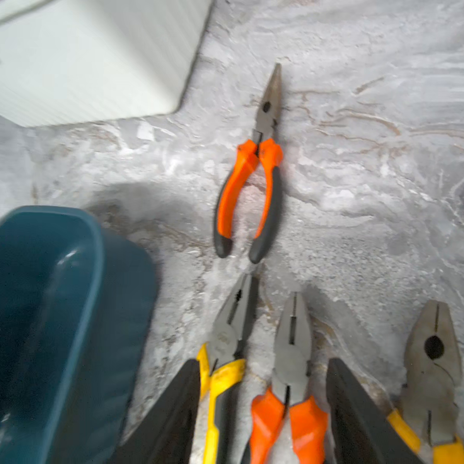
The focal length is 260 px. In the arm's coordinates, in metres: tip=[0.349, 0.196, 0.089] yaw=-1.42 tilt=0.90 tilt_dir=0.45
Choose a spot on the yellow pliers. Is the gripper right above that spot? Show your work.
Yellow pliers: pixel (425, 418)
Spot straight below the gripper: (305, 362)
Error right in the image ≈ 0.058 m
Error up in the image ≈ -0.021 m
Image right, in the arm's axes = (cos(yaw), sin(yaw)) = (cos(-1.42), sin(-1.42)) = (0.150, -0.989)
Image up, in the arm's axes = (-sin(yaw), cos(yaw)) = (0.989, 0.150)
Move = error right × image right + error up × image up = 0.058 × (0.150, -0.989) + (-0.021) × (0.989, 0.150) = (-0.012, -0.061) m
Goal = tip + move = (0.349, 0.196) + (-0.012, -0.061) = (0.337, 0.135) m
Distance to move = √((-0.012)² + (-0.061)²) = 0.062 m
Lined up (within 0.02 m)? 0.062 ≥ 0.02, so no
